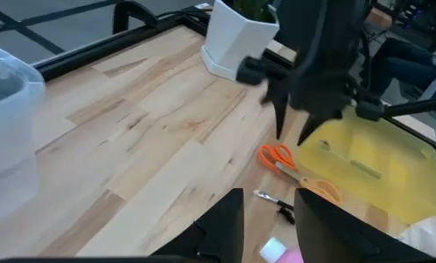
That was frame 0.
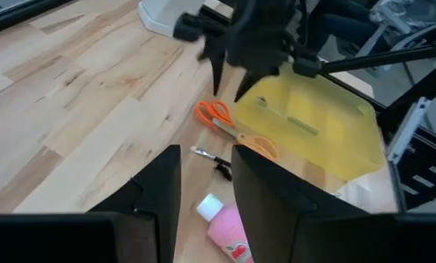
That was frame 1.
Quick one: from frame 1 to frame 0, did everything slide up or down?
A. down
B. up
A. down
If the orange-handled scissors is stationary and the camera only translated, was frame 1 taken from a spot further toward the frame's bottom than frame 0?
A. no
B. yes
B. yes
